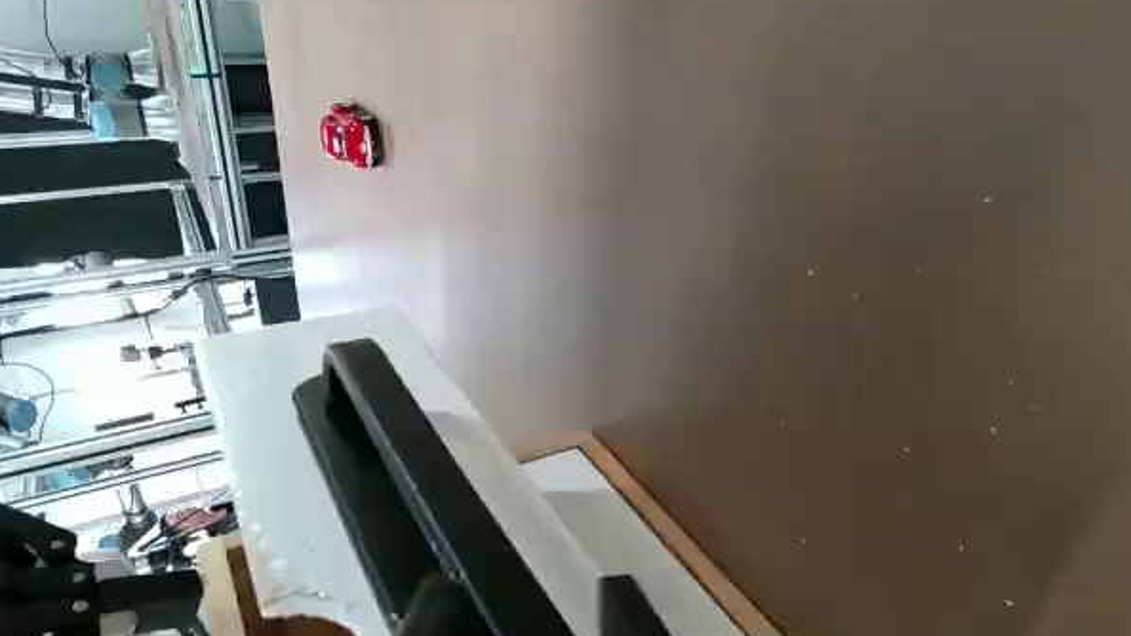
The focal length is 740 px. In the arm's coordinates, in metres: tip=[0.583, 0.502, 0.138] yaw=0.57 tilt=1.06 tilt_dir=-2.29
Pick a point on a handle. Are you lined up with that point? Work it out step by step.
Handle: at (454, 549)
Going straight down, the gripper lands at: (954, 437)
Error right in the picture ~ -0.010 m
Error up in the picture ~ 0.011 m, after correcting for the viewing angle (in raw pixels, the point is below the landing spot)
Picture right, in the arm's axes = (cos(yaw), sin(yaw)) = (cos(0.57), sin(0.57)) = (0.842, 0.540)
Picture up, in the arm's axes = (-sin(yaw), cos(yaw)) = (-0.540, 0.842)
Move = error right * picture right + error up * picture up = -0.010 * (0.842, 0.540) + 0.011 * (-0.540, 0.842) = (-0.014, 0.004) m
Goal = tip + move = (0.583, 0.502) + (-0.014, 0.004) = (0.569, 0.506) m
Distance to move = sqrt((-0.014)**2 + 0.004**2) = 0.015 m
Lined up (within 0.02 m)? 0.015 < 0.02, so yes
